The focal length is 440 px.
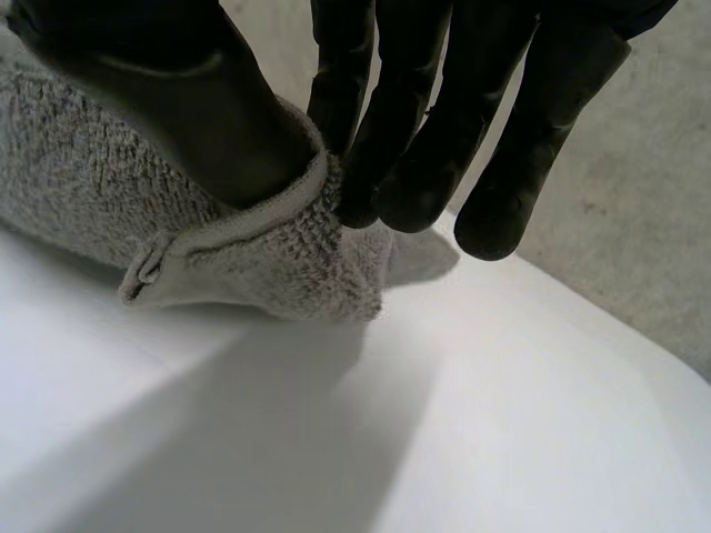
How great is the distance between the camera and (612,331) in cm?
54.2

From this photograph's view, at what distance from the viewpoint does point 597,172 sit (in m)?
0.569

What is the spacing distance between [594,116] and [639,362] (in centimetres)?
30.8

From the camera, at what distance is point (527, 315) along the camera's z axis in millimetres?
464

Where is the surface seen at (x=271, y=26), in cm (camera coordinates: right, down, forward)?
(-12.7, -37.8, 69.3)

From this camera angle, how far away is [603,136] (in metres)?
0.556

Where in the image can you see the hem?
[239,222]

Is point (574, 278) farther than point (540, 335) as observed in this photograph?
Yes

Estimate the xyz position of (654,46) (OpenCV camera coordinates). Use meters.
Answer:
(0.360, -0.257, 0.514)

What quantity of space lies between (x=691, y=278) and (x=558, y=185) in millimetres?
203

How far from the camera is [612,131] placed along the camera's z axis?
1.809ft

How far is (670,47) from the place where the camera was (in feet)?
1.671

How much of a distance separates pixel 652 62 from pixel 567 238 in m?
0.231

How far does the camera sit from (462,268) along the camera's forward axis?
496 mm

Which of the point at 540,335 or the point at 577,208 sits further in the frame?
the point at 577,208

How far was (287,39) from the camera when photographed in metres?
0.688

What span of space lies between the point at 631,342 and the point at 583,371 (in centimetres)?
17.8

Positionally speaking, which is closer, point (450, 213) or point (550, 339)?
point (550, 339)
